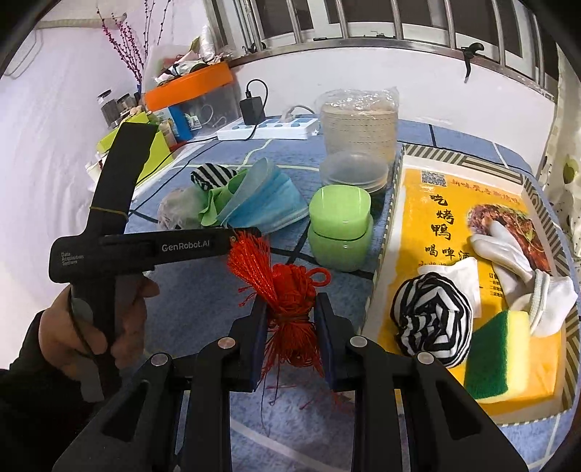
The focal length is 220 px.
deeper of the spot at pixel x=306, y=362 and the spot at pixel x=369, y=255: The spot at pixel x=369, y=255
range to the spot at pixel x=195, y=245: 130 mm
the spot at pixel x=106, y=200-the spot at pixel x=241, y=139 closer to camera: The spot at pixel x=106, y=200
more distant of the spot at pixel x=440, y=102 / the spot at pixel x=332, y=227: The spot at pixel x=440, y=102
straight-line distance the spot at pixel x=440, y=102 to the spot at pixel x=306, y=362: 620 mm
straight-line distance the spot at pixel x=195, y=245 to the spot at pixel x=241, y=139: 434 mm
